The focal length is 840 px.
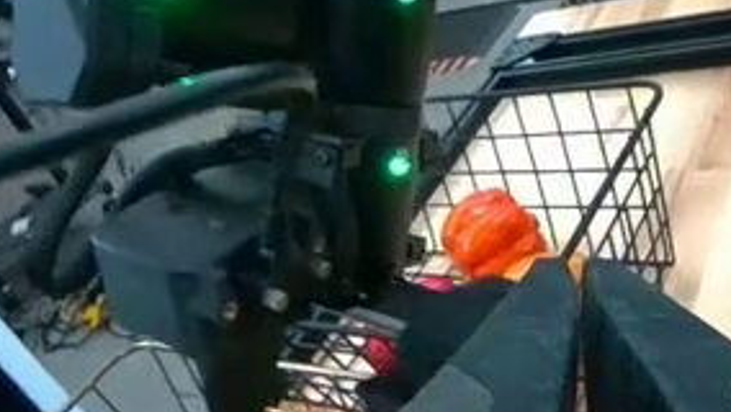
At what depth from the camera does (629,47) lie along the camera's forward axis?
2.570ft

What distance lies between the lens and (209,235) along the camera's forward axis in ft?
0.842

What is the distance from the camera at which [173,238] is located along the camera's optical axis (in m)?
0.258

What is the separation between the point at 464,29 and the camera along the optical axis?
3.297m

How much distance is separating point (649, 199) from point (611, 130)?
0.400 ft

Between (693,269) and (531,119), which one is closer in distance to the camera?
(693,269)

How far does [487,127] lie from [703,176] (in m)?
0.245

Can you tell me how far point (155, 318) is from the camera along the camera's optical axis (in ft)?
0.879

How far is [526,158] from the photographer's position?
0.721 m

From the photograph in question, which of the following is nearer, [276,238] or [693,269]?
[276,238]

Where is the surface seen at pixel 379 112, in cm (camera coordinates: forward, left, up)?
(28.2, -0.6, 3.2)

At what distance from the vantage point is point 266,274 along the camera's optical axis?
0.255 m

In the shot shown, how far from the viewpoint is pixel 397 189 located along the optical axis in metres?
0.291

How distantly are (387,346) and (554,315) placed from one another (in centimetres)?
19.5

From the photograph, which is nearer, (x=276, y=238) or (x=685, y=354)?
(x=685, y=354)

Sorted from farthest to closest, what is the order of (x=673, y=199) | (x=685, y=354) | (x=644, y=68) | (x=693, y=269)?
(x=644, y=68) > (x=673, y=199) > (x=693, y=269) > (x=685, y=354)

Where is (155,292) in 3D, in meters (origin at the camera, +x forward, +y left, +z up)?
(0.257, 0.059, -0.025)

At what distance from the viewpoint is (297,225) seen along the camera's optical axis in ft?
0.862

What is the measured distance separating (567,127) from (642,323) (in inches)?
26.37

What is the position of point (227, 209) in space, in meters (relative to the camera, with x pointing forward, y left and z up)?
(0.266, 0.041, -0.001)

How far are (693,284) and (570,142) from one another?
23.0 cm

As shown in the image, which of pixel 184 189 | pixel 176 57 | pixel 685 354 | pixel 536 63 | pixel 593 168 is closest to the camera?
pixel 685 354
